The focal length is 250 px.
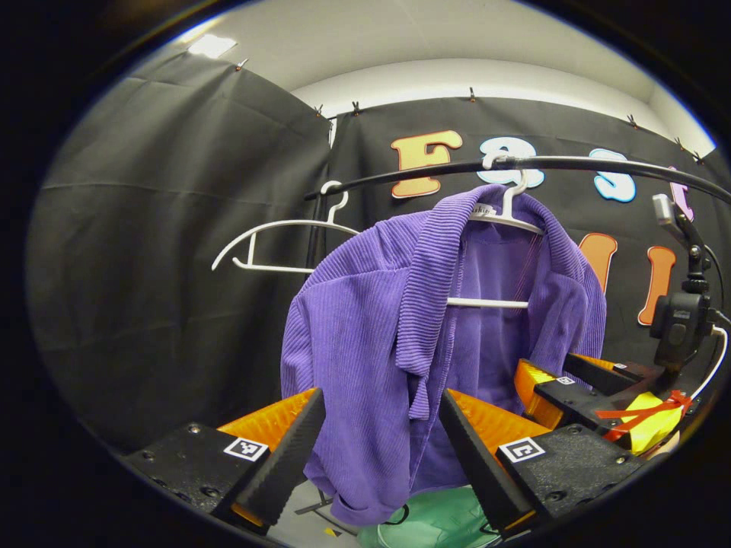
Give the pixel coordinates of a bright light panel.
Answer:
(209,46)

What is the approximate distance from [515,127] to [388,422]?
994 mm

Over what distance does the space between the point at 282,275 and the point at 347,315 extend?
0.667 meters

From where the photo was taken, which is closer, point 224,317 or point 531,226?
point 531,226

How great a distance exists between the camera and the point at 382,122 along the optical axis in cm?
84.1

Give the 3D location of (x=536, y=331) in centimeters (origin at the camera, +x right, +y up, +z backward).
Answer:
(18.8, -7.3, -21.4)

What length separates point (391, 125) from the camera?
822mm

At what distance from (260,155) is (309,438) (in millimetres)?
887

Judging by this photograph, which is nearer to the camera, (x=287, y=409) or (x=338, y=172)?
(x=287, y=409)

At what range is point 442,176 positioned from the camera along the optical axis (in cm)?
71.4

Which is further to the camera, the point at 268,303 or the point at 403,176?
the point at 268,303

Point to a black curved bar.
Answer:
(585, 164)

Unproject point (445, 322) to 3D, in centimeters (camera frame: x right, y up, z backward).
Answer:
(8.2, -5.7, -23.5)

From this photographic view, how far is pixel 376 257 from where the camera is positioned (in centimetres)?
20.7

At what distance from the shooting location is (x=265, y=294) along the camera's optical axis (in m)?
0.767

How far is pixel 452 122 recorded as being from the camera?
0.703m

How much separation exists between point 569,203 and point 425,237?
0.689 m

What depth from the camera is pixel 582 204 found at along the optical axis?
49.8 centimetres

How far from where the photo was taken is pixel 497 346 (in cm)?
25.6
